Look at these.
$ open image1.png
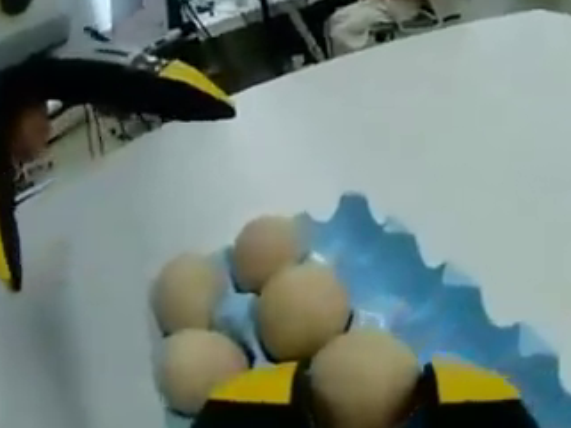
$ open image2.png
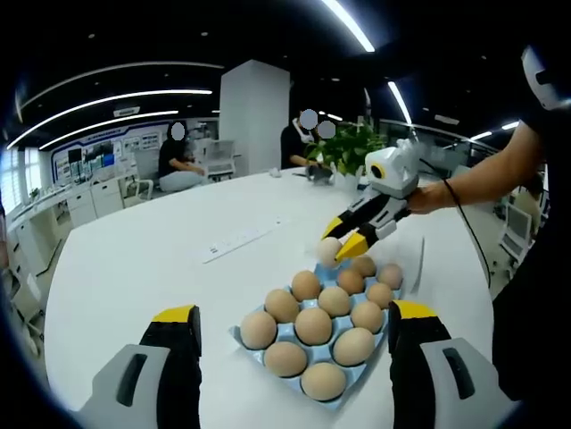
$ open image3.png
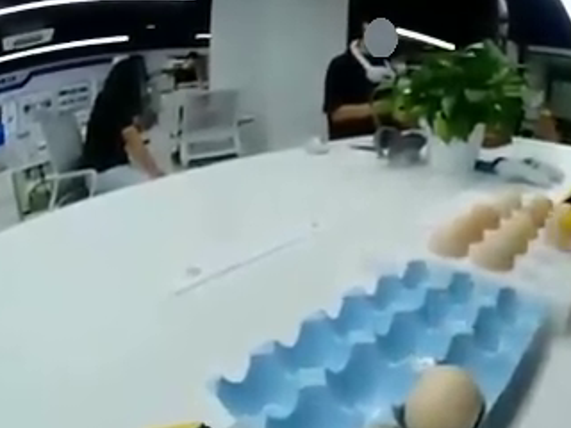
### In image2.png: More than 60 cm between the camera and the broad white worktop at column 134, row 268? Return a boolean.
false

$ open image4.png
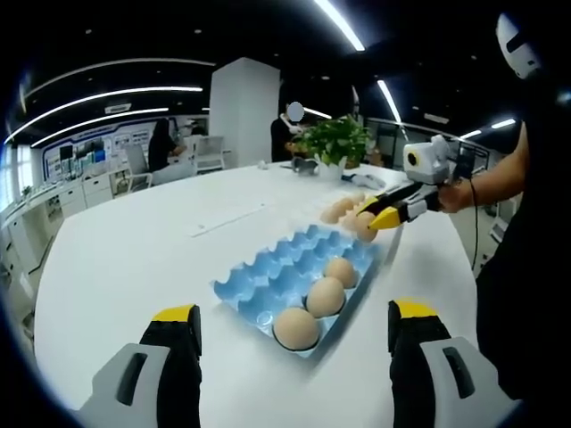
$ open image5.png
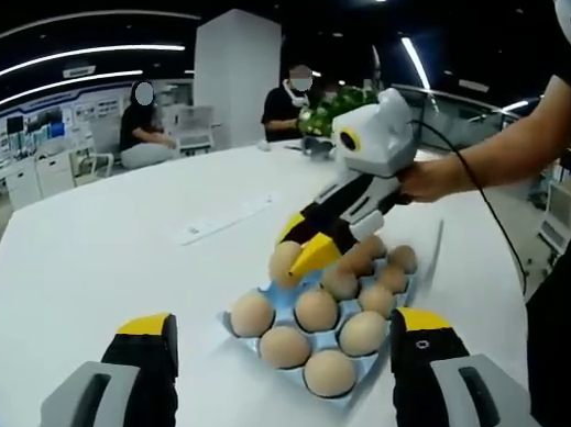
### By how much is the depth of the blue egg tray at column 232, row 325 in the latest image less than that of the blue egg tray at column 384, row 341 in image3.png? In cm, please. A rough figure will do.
4 cm

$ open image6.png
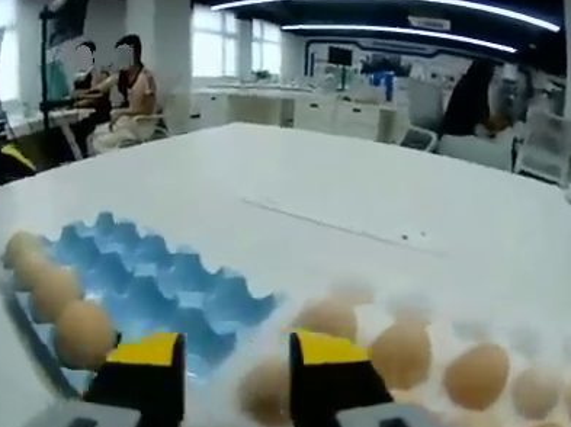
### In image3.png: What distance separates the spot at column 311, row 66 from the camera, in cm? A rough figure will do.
346 cm

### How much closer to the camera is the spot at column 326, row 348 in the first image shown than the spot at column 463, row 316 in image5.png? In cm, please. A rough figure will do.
11 cm

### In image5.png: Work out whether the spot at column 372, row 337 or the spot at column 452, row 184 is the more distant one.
the spot at column 452, row 184

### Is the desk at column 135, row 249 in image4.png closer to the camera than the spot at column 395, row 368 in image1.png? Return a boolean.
false

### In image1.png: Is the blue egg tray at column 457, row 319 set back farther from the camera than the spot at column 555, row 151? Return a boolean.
false

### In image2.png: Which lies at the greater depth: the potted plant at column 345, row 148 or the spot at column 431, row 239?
the potted plant at column 345, row 148

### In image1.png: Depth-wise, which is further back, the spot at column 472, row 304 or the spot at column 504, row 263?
the spot at column 504, row 263

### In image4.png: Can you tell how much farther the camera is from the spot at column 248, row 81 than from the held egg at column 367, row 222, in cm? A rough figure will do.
247 cm

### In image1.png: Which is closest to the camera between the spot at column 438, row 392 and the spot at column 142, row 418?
the spot at column 438, row 392

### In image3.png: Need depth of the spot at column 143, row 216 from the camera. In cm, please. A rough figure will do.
67 cm

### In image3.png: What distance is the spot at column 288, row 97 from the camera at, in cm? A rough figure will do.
337 cm

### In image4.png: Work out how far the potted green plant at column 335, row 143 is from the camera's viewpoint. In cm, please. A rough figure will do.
77 cm

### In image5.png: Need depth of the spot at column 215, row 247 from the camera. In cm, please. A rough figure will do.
36 cm

